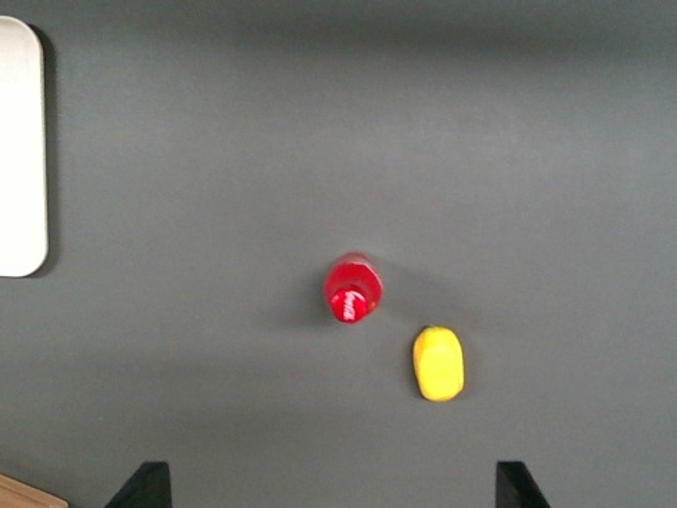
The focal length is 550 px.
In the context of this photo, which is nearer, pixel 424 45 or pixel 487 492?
pixel 424 45

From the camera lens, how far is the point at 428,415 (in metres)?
0.608

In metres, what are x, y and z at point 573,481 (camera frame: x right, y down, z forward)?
(0.270, 0.262, 0.607)

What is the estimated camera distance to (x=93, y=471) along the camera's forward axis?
2.070 ft

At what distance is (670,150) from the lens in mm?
572

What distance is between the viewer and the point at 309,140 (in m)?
0.588

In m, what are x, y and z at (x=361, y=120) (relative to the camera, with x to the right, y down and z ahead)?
(0.024, -0.139, 0.584)

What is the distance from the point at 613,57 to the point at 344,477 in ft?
1.770

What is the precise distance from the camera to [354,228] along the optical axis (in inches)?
23.37

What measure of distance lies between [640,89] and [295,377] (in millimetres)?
479

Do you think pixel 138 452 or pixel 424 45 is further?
pixel 138 452

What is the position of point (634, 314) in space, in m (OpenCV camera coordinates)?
(0.326, 0.066, 0.588)

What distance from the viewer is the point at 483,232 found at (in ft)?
1.930

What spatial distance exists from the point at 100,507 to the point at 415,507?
366 mm

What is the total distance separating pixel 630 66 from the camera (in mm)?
567

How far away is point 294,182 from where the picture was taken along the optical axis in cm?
59.2

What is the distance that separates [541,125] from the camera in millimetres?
576

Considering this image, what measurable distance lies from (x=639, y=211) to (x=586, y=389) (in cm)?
20.5

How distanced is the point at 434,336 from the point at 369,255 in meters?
0.111

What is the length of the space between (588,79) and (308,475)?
1.735ft

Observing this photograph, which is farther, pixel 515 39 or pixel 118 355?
pixel 118 355
